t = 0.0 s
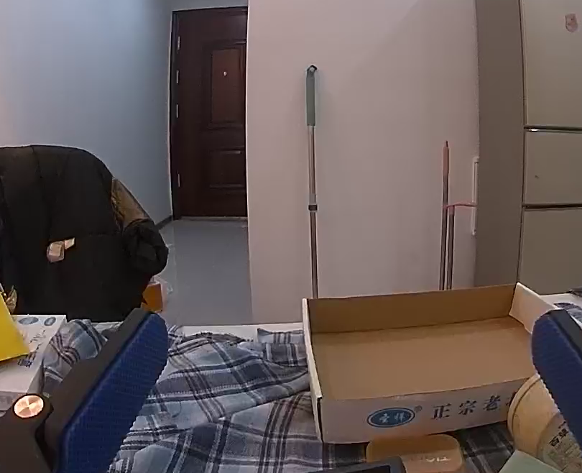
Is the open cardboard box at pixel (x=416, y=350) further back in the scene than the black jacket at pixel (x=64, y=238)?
No.

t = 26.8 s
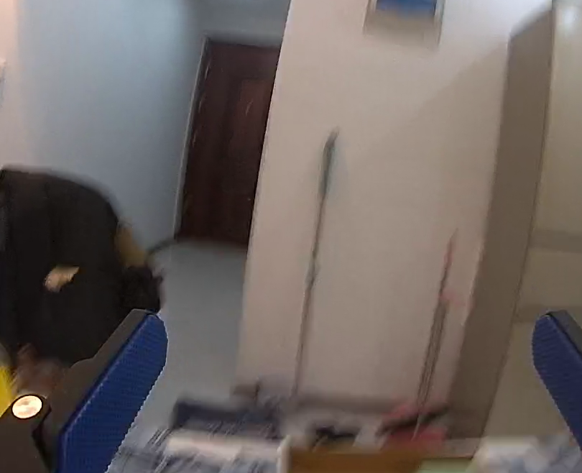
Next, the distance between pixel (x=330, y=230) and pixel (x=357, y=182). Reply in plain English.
About 218mm.

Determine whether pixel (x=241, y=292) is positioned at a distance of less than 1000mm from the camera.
No.

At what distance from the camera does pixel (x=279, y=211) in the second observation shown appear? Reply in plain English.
Around 1760mm.

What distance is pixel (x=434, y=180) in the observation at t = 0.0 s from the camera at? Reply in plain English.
About 1689mm from the camera.

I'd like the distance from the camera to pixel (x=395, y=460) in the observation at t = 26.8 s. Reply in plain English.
Looks like 463mm.

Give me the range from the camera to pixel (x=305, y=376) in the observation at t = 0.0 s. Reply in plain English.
About 381mm.

